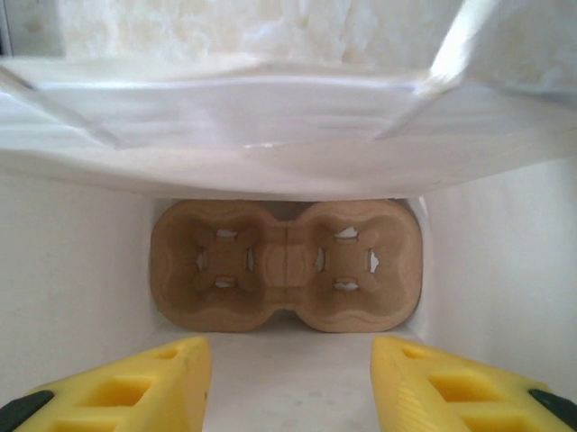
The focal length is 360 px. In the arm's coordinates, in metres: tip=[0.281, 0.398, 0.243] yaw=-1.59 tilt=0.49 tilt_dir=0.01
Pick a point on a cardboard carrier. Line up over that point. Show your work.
Cardboard carrier: at (287, 265)
Going straight down, the gripper lands at: (292, 274)
Error right in the picture ≈ -0.004 m
Error up in the picture ≈ 0.006 m
Picture right, in the arm's axes = (cos(yaw), sin(yaw)) = (cos(-1.59), sin(-1.59)) = (-0.019, -1.000)
Picture up, in the arm's axes = (-sin(yaw), cos(yaw)) = (1.000, -0.019)
Move = error right * picture right + error up * picture up = -0.004 * (-0.019, -1.000) + 0.006 * (1.000, -0.019) = (0.006, 0.004) m
Target = tip + move = (0.281, 0.398) + (0.006, 0.004) = (0.287, 0.402) m
Length of the move = sqrt(0.006^2 + 0.004^2) = 0.007 m
Lined up to begin with (within 0.02 m)? 0.007 < 0.02, so yes
